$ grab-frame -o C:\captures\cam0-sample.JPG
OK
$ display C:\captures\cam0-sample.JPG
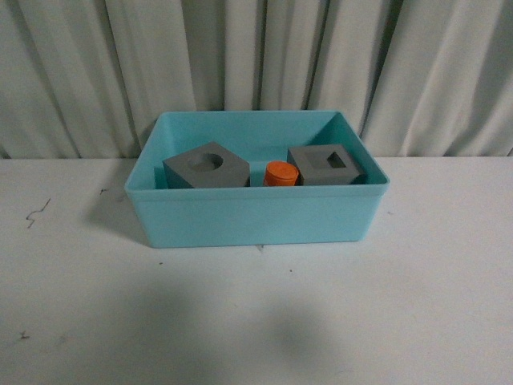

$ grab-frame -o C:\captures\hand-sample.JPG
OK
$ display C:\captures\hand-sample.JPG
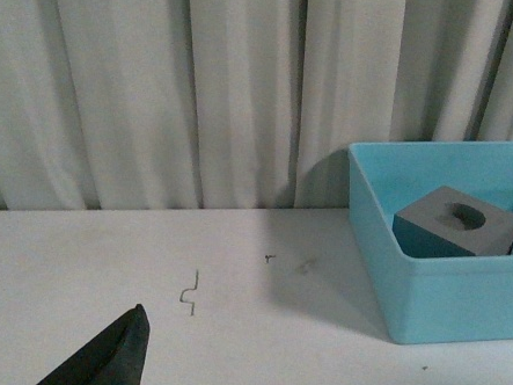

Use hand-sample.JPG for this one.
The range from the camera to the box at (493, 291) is 0.368 meters.
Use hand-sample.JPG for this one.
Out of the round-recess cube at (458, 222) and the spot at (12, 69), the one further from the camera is the spot at (12, 69).
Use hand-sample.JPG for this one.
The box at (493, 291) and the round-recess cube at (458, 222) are 0.096 meters apart.
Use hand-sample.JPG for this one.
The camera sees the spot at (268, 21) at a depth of 0.491 meters.
